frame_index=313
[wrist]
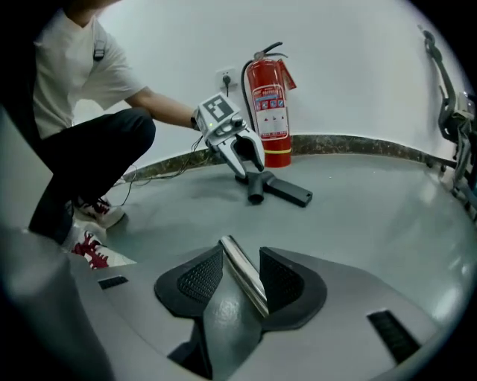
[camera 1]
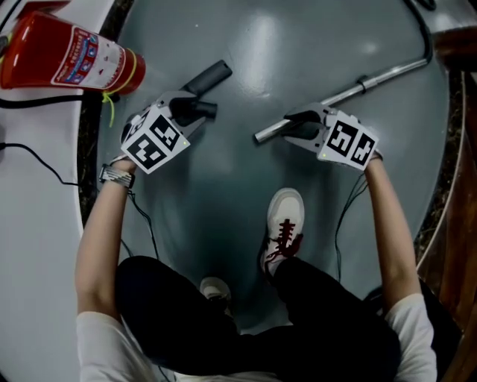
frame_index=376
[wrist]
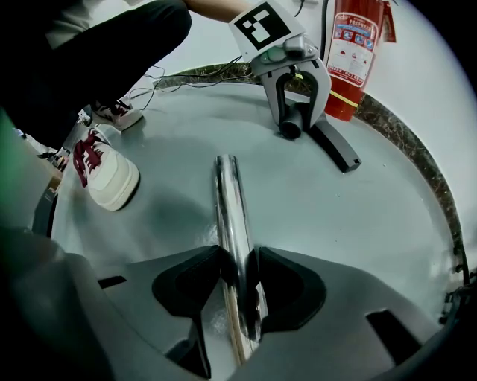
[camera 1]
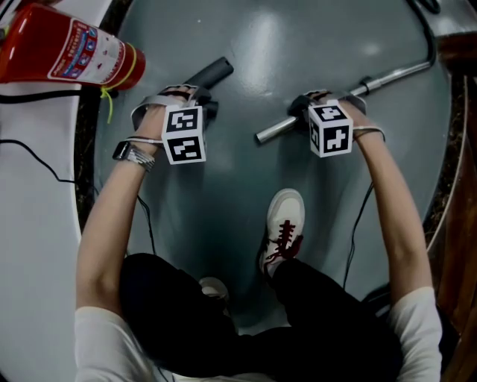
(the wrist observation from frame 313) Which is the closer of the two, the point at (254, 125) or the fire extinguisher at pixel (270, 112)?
fire extinguisher at pixel (270, 112)

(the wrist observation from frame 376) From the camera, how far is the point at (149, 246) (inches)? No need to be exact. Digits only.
5

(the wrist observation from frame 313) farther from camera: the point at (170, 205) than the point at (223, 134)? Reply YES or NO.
YES

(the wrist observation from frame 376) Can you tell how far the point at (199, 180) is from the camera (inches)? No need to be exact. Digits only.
6

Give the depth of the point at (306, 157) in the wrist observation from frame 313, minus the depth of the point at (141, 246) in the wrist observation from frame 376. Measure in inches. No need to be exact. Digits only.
15

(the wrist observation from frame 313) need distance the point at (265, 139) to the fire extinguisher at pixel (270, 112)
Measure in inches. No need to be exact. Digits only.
4

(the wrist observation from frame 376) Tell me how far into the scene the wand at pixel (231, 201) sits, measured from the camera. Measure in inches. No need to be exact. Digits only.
4

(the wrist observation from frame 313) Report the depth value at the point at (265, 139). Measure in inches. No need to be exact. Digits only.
16

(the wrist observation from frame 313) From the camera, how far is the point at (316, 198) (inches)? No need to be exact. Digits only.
10

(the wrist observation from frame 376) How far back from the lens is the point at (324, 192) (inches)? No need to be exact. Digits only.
5

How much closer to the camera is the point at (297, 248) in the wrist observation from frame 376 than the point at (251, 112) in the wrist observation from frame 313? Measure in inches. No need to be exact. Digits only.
13

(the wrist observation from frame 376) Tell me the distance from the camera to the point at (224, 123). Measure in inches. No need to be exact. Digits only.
9

